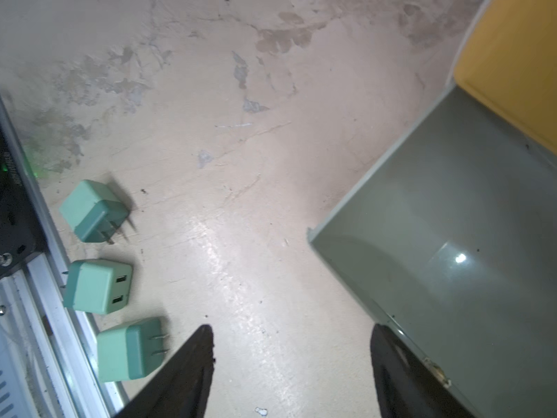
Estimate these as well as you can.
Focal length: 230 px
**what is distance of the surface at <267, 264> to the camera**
22.3 centimeters or so.

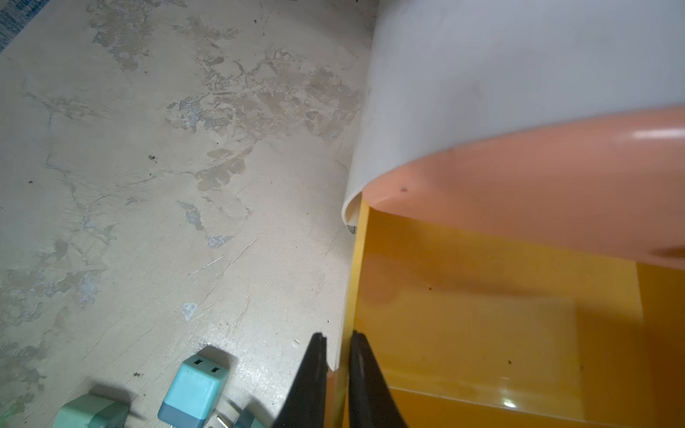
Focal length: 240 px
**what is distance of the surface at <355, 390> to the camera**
6.9 centimeters or so.

